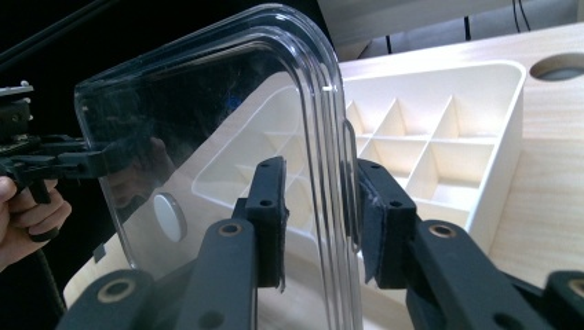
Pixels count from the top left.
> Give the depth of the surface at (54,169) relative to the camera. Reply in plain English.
The surface at (54,169) sits 26.6 centimetres from the camera.
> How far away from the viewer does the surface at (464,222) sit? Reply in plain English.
The camera sees the surface at (464,222) at a depth of 20.0 centimetres.
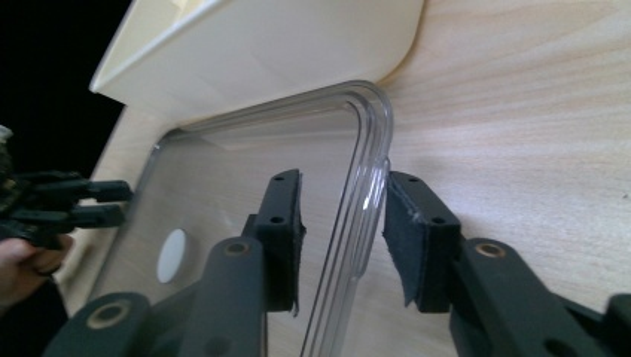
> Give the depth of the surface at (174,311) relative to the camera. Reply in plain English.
The surface at (174,311) sits 5.8 centimetres from the camera.
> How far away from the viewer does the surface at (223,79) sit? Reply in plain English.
The camera sees the surface at (223,79) at a depth of 18.7 centimetres.
